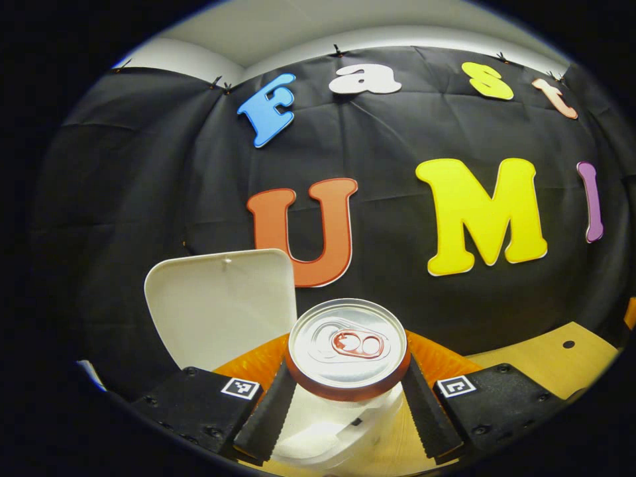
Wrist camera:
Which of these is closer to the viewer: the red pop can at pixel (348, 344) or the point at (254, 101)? The red pop can at pixel (348, 344).
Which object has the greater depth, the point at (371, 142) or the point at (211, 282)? The point at (371, 142).
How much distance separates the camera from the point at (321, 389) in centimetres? Around 8.7 centimetres.
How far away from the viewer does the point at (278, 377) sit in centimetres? Around 8.6 centimetres.
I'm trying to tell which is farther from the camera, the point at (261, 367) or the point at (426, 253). The point at (426, 253).
